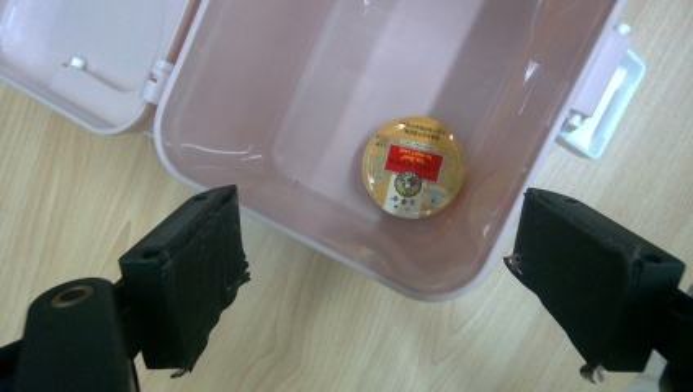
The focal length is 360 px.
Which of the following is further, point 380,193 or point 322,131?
point 322,131

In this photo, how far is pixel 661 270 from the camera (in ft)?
0.21

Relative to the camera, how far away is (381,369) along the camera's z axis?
0.909 ft

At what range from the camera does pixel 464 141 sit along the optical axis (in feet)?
0.83

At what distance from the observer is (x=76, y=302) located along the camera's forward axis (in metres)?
0.06

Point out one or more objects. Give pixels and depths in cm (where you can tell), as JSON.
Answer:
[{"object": "round gold tin", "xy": [414, 167], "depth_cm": 24.4}, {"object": "pink box", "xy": [244, 175]}]

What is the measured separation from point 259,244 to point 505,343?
0.20 meters

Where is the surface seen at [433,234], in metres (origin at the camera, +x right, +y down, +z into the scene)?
(0.060, 0.026, 0.244)

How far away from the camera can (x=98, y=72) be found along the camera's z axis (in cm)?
20.4

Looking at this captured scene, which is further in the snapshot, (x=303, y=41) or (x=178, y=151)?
(x=303, y=41)

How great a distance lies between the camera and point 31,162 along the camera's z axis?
315mm

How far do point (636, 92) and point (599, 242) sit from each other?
24.0cm

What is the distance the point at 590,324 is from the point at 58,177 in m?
0.39

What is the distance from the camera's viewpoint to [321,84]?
0.27 meters

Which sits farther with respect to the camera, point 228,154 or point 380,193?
point 380,193

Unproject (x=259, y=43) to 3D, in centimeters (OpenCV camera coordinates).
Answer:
(-5.0, -8.7, 20.1)

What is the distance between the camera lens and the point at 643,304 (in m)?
0.07

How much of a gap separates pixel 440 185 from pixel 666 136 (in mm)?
158
